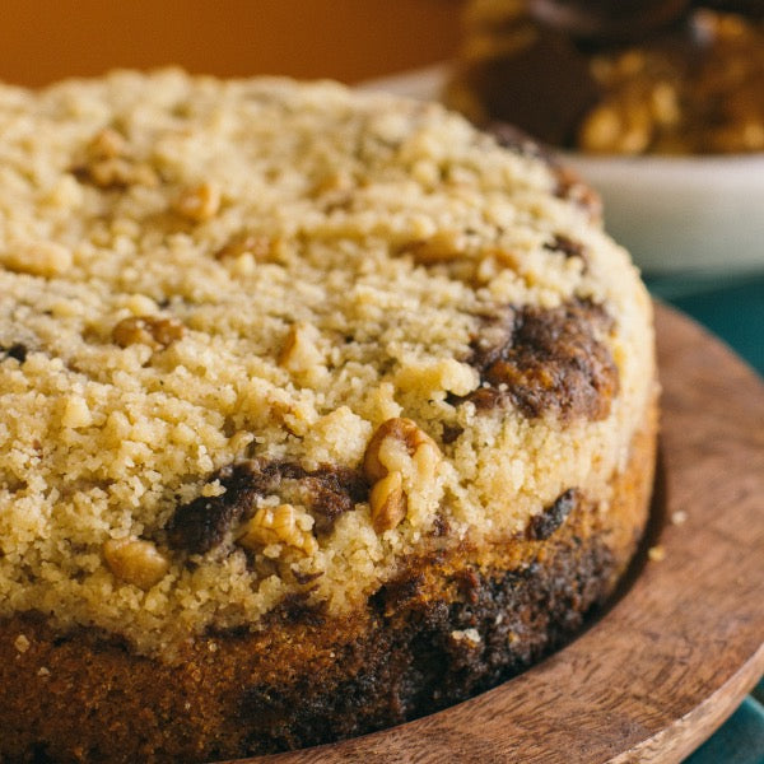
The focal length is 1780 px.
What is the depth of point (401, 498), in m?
0.35
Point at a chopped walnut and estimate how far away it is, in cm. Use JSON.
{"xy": [396, 464], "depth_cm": 34.6}
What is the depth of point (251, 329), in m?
0.38
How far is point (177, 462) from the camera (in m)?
0.34
